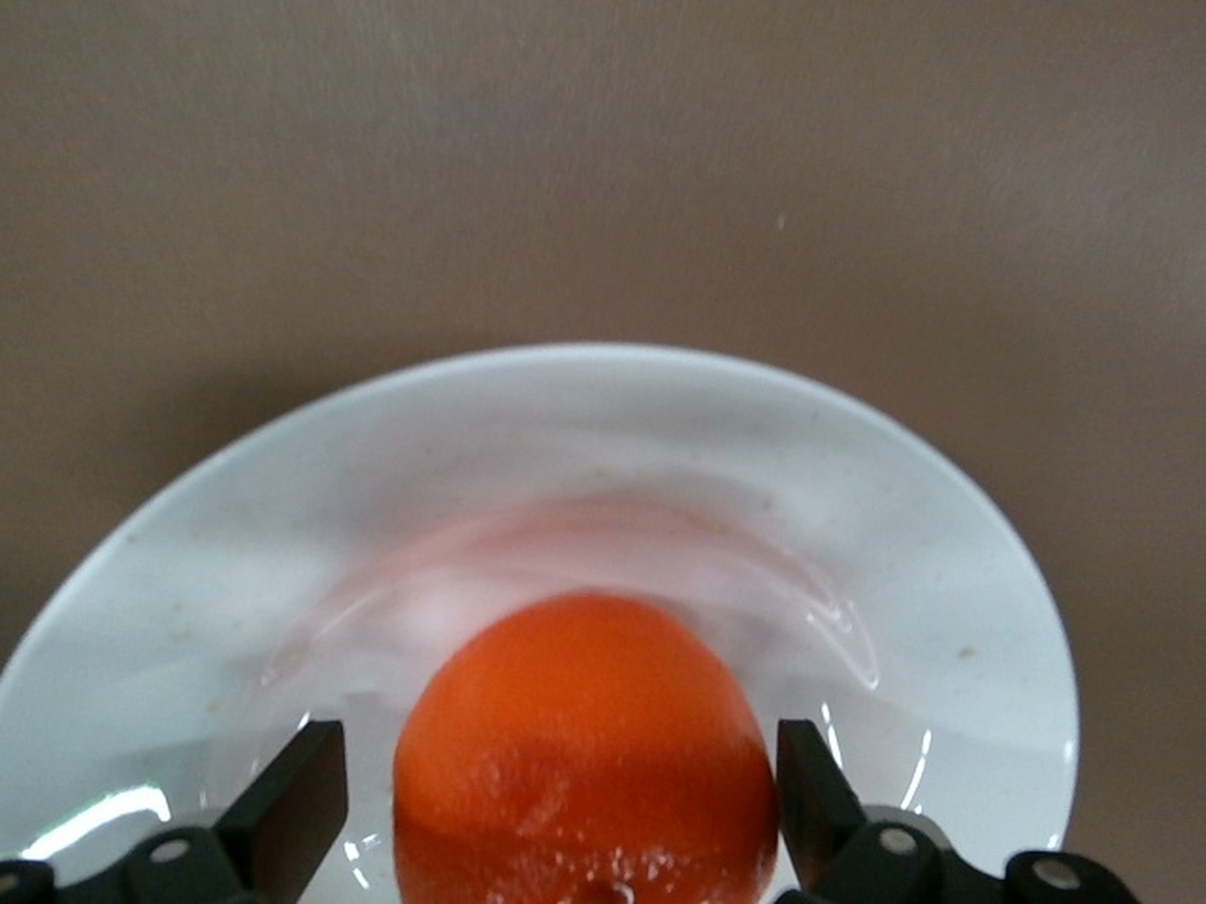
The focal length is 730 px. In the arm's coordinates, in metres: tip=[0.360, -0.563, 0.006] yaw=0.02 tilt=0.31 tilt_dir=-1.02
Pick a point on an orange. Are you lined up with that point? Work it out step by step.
Orange: at (579, 761)
Spot straight below the gripper: (558, 705)
Error right in the picture ≈ 0.000 m
Error up in the picture ≈ 0.027 m (as if seen from straight overhead; perspective puts the point's pixel below the landing spot)
Picture right, in the arm's axes = (cos(yaw), sin(yaw)) = (cos(0.02), sin(0.02)) = (1.000, 0.020)
Picture up, in the arm's axes = (-sin(yaw), cos(yaw)) = (-0.020, 1.000)
Move = error right × picture right + error up × picture up = 0.000 × (1.000, 0.020) + 0.027 × (-0.020, 1.000) = (-0.001, 0.027) m
New position = tip + move = (0.360, -0.563) + (-0.001, 0.027) = (0.359, -0.536) m
Length of the move = √((-0.001)² + 0.027²) = 0.027 m
Lined up (within 0.02 m)? 0.027 ≥ 0.02, so no
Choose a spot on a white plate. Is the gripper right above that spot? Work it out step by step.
White plate: at (308, 573)
Spot straight below the gripper: (558, 705)
Error right in the picture ≈ -0.047 m
Error up in the picture ≈ 0.049 m
Picture right, in the arm's axes = (cos(yaw), sin(yaw)) = (cos(0.02), sin(0.02)) = (1.000, 0.020)
Picture up, in the arm's axes = (-sin(yaw), cos(yaw)) = (-0.020, 1.000)
Move = error right × picture right + error up × picture up = -0.047 × (1.000, 0.020) + 0.049 × (-0.020, 1.000) = (-0.048, 0.048) m
New position = tip + move = (0.360, -0.563) + (-0.048, 0.048) = (0.312, -0.515) m
Length of the move = √((-0.048)² + 0.048²) = 0.068 m
Lined up (within 0.02 m)? 0.068 ≥ 0.02, so no
